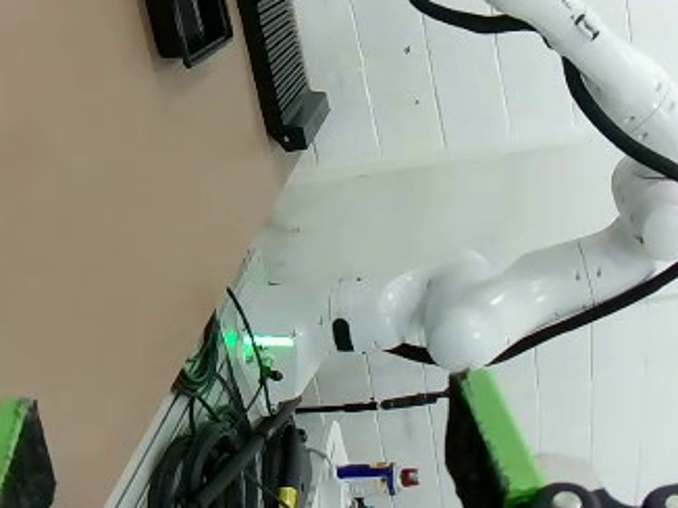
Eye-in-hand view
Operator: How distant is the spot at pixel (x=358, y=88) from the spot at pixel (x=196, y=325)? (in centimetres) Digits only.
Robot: 154.8
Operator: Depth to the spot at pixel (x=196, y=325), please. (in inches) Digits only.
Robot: 25.7
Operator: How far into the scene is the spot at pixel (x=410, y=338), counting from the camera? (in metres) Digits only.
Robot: 1.112
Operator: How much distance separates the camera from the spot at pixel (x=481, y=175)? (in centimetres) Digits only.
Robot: 210.4
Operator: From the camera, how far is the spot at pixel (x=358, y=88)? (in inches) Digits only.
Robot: 82.5
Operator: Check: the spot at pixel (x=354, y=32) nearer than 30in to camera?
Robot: no
